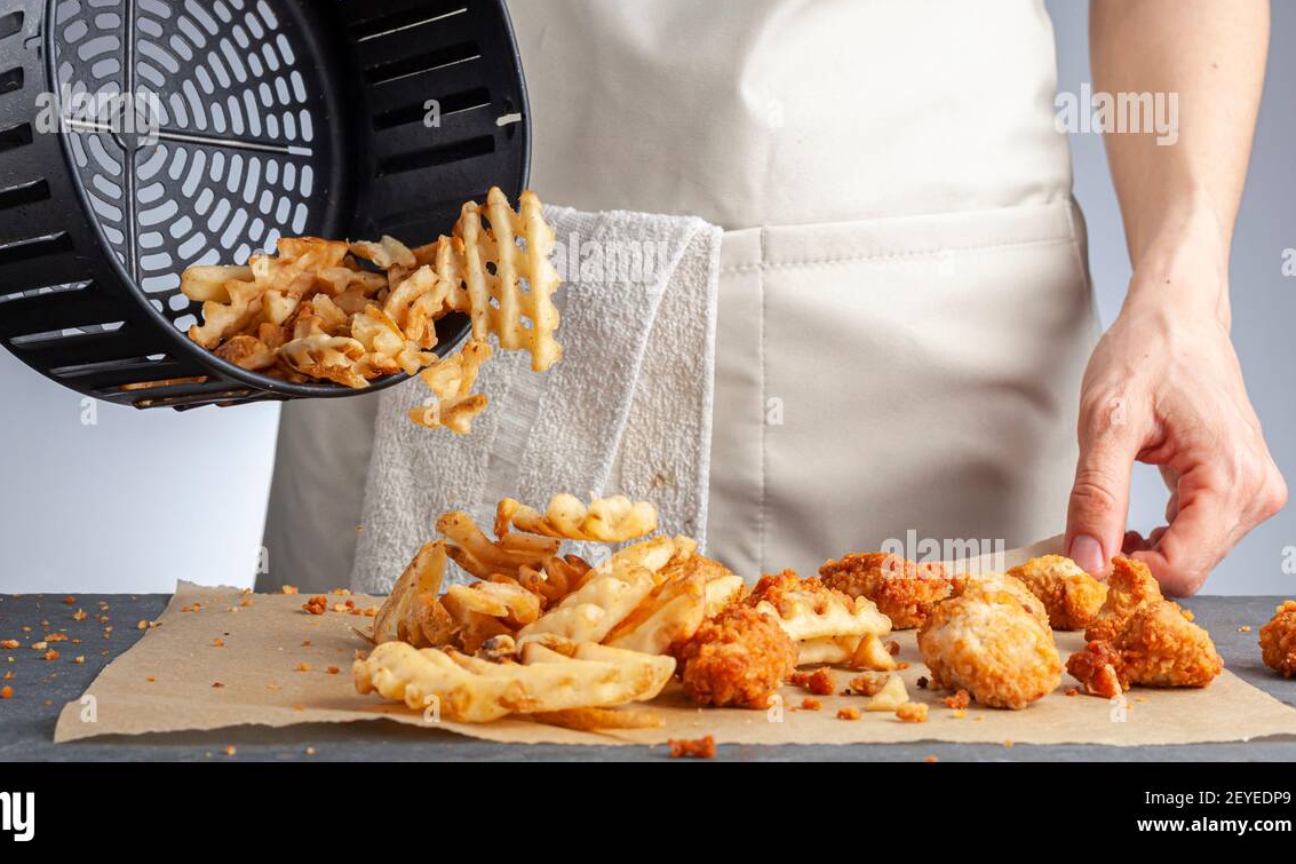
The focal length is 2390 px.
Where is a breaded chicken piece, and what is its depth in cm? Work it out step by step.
Location: (991, 649)
Opposite edges: (927, 620), (1059, 679)
Span in the image = sqrt((1059 - 927)^2 + (679 - 620)^2) = 145 px
Physical span: about 4.9 cm
Distance = focal length * physical span / span in the image = 2390 * 4.9 / 145 = 80.8 cm
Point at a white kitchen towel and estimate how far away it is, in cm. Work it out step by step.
Location: (574, 403)
Opposite edges: (351, 585), (717, 275)
Span in the image = sqrt((717 - 351)^2 + (585 - 275)^2) = 480 px
Physical span: about 21.3 cm
Distance = focal length * physical span / span in the image = 2390 * 21.3 / 480 = 106.1 cm
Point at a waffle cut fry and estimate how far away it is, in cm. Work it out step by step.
Location: (510, 680)
Opposite edges: (356, 680), (670, 674)
Span in the image = sqrt((670 - 356)^2 + (680 - 674)^2) = 314 px
Physical span: about 10.1 cm
Distance = focal length * physical span / span in the image = 2390 * 10.1 / 314 = 76.9 cm
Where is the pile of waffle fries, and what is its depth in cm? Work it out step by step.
Location: (580, 616)
Opposite edges: (366, 634), (883, 616)
Span in the image = sqrt((883 - 366)^2 + (634 - 616)^2) = 517 px
Physical span: about 18.3 cm
Distance = focal length * physical span / span in the image = 2390 * 18.3 / 517 = 84.6 cm
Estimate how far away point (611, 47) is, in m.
1.077
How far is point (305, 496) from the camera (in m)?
1.175
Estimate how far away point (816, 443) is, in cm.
107.6
